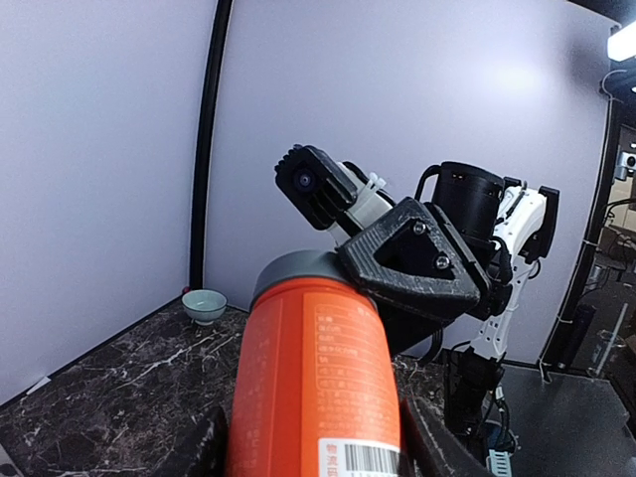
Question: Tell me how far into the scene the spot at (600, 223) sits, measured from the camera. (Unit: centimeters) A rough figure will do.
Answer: 60 centimeters

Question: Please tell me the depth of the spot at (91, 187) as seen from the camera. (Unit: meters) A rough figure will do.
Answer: 0.57 meters

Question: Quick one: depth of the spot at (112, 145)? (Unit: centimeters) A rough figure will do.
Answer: 60 centimeters

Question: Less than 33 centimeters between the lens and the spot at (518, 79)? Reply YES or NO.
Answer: NO

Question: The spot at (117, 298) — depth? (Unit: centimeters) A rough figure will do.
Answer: 69 centimeters

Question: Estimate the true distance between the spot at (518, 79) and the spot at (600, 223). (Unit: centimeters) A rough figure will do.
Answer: 39 centimeters

